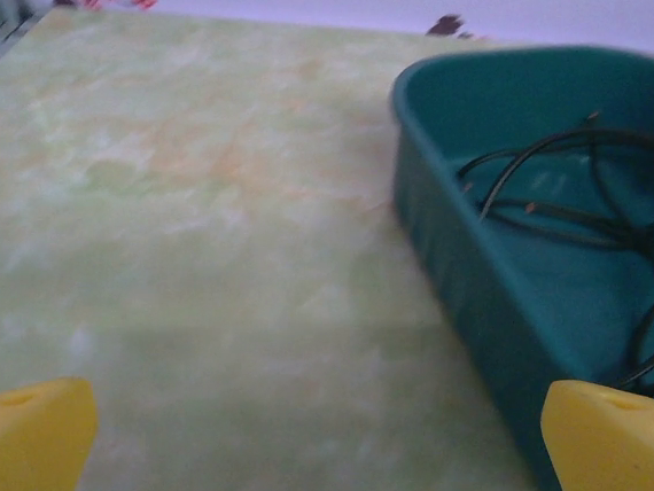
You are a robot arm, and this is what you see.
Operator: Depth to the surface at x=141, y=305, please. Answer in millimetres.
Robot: Roughly 186 millimetres.
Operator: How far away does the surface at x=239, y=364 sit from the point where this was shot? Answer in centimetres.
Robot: Looks like 17.3 centimetres.
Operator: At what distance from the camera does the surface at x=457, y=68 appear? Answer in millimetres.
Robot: Close to 220 millimetres.
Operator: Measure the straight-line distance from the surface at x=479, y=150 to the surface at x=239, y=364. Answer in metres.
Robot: My estimate is 0.178 metres.
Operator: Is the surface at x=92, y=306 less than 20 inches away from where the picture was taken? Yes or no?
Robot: Yes.
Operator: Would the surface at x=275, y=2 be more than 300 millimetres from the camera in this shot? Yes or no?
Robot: Yes.
